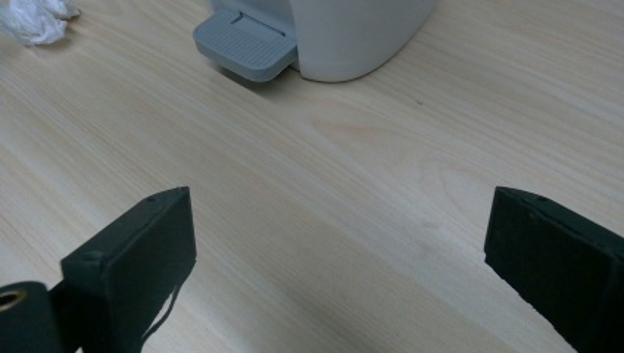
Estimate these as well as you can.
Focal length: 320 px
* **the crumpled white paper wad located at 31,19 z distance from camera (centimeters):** 24.1
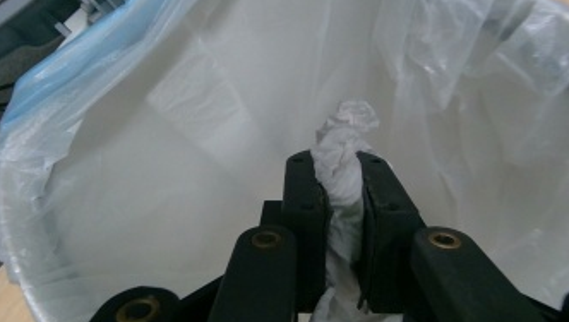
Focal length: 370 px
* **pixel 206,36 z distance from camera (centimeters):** 19.0
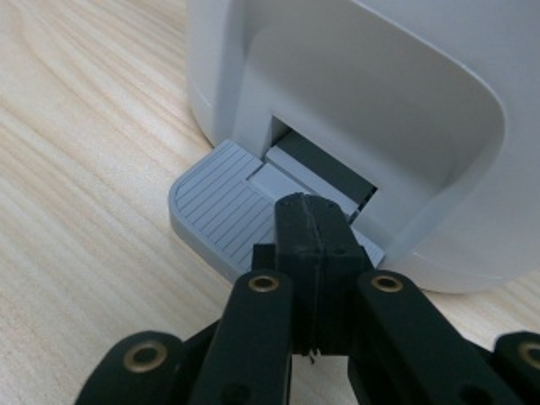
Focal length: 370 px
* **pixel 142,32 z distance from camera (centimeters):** 18.5
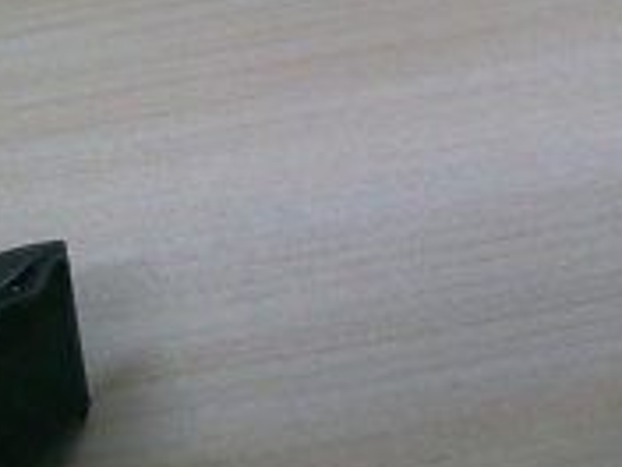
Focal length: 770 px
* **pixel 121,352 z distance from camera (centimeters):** 10.3
